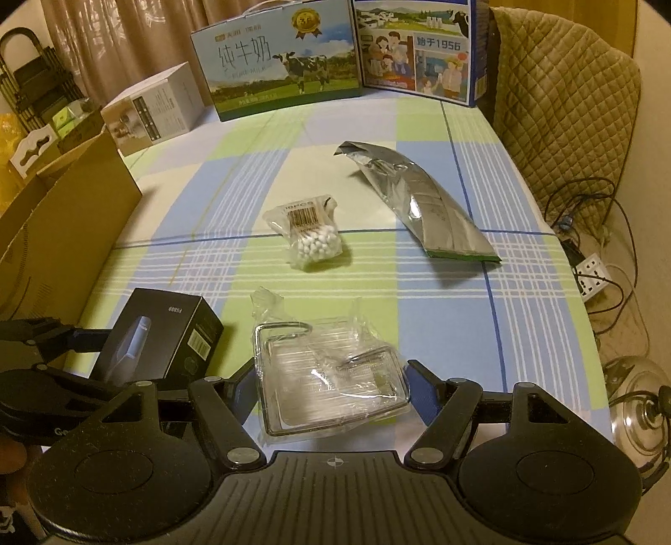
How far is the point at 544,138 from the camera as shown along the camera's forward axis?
0.500m

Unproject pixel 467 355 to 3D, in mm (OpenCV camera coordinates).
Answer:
(93, 46, 203)

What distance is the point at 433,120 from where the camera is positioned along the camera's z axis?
16.00 inches

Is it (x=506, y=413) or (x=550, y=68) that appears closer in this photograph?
(x=506, y=413)

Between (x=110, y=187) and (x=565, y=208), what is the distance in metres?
0.930

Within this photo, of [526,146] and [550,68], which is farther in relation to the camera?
[526,146]

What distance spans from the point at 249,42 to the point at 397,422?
57.2cm

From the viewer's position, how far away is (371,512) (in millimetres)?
43

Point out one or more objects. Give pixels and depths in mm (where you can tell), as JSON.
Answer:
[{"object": "clear plastic packet", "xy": [331, 377]}, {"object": "power strip", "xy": [593, 272], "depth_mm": 479}, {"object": "crinkled foil pouch", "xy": [424, 201], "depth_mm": 236}, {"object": "quilted chair", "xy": [565, 125], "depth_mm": 466}, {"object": "white box", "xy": [155, 109], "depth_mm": 466}]

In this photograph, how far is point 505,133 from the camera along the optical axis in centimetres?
51.3

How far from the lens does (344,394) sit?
124 millimetres

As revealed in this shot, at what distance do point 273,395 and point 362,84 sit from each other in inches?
23.38

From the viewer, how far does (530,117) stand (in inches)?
18.37

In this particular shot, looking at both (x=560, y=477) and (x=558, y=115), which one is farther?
(x=558, y=115)

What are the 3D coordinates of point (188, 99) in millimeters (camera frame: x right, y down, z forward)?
(-305, -396, 512)

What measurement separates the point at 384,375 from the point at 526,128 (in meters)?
0.628

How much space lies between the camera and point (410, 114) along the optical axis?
0.425m

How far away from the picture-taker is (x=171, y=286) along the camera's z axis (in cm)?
28.5
